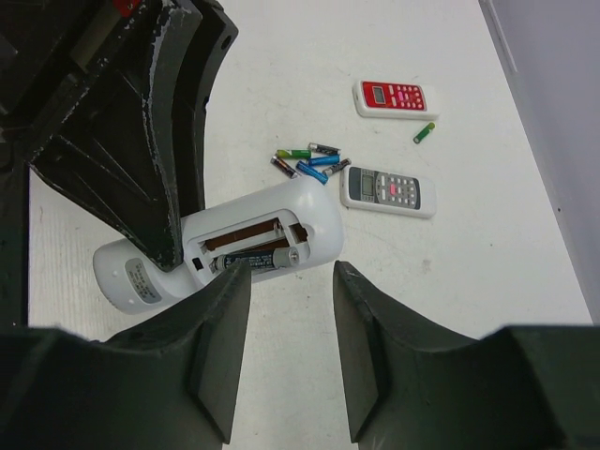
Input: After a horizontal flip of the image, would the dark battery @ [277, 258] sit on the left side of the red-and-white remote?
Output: no
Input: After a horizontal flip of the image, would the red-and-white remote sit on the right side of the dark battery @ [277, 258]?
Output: no
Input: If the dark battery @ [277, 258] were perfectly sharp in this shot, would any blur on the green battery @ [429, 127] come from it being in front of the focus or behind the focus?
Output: behind the focus
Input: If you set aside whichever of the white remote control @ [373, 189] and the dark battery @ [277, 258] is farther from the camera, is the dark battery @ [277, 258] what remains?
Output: yes
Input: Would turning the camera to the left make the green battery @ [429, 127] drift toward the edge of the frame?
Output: yes
